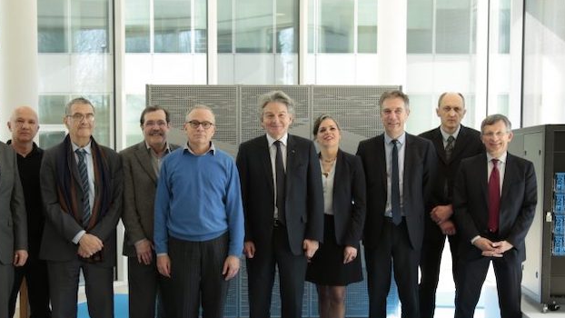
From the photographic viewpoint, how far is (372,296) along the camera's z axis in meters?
4.64

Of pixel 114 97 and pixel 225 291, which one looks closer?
pixel 225 291

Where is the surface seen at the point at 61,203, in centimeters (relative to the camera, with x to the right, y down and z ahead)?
(-141, 28, 398)

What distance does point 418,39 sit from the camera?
9434mm

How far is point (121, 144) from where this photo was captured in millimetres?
7648

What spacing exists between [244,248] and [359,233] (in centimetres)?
80

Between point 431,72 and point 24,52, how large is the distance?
5707 mm

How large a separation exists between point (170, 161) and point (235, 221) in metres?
0.56

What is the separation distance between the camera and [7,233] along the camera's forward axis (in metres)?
3.76

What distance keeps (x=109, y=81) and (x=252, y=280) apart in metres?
4.18

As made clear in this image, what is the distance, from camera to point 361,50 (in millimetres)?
9403

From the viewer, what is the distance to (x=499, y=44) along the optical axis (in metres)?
8.61

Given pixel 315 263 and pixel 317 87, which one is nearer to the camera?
pixel 315 263

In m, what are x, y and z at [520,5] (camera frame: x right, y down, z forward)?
(2.77, -1.79, 7.88)

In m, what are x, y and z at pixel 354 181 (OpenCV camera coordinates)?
(0.49, 0.16, 4.51)

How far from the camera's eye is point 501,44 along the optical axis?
27.9ft

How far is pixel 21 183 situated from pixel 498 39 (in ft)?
21.7

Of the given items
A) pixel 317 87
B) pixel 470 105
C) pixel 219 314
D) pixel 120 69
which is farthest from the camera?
pixel 470 105

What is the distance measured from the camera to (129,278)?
418 cm

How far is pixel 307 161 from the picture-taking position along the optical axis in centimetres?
425

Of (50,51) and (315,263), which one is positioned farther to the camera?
(50,51)

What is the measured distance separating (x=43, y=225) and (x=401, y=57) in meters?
6.06

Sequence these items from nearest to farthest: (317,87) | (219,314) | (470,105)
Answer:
(219,314), (317,87), (470,105)
